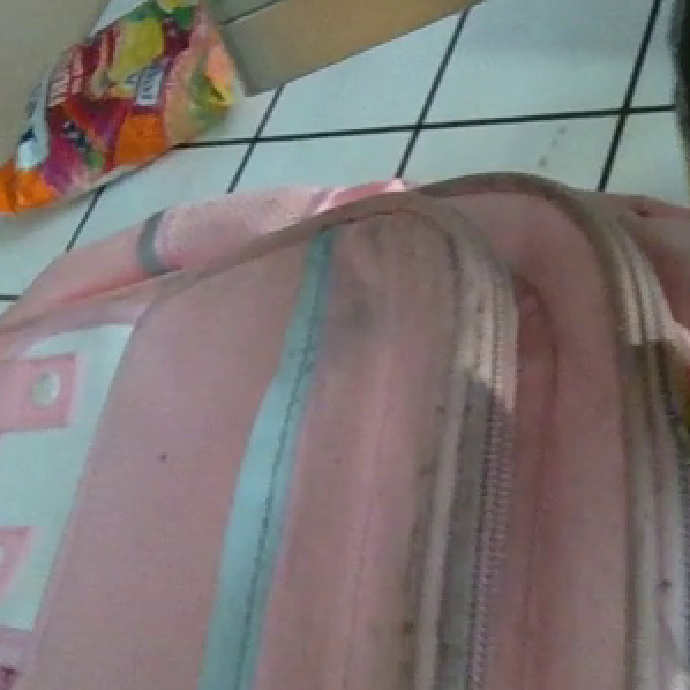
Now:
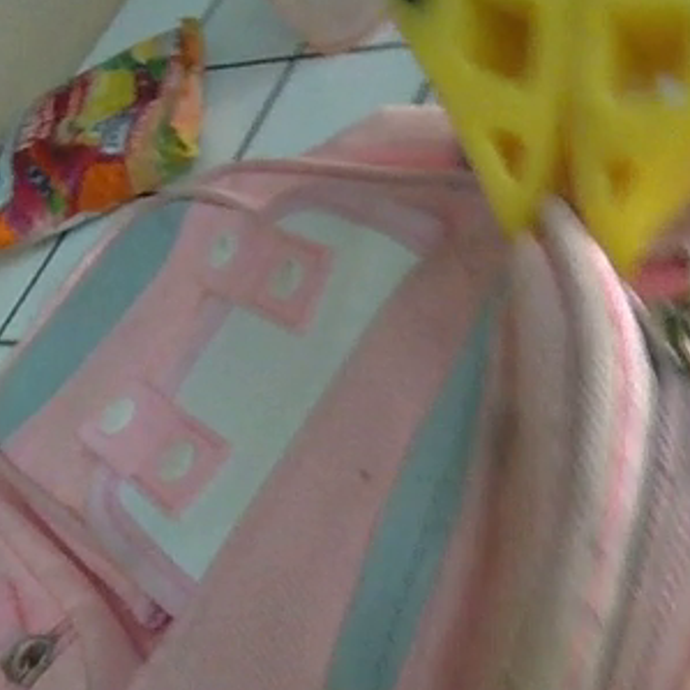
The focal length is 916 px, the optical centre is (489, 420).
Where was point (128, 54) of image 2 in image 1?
[153, 3]
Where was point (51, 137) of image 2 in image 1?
[84, 91]
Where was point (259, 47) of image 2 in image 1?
out of view
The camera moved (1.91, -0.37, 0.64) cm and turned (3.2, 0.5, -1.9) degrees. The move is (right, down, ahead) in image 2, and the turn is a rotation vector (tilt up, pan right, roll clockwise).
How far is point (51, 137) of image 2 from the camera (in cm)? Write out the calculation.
In image 1: (84, 91)
Lens distortion: small
Without the rotation = (84, 91) rotated by (-3.2, -0.5, 1.9) degrees = (92, 133)
Disparity in x = 92 - 51 = 41 px
Pixels from centre = 92 - 489 = -397 px
Depth = (focal length * move right - pixels from centre * move ahead) / disparity = (916 * 1.91 - (-397) * 0.64) / 41 = (1749.56 - (-254.08)) / 41 = 2003.64 / 41 = 48.9 cm
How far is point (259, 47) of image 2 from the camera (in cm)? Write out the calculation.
In image 1: out of view, so can't triangulate
Depth: about 53.0 cm
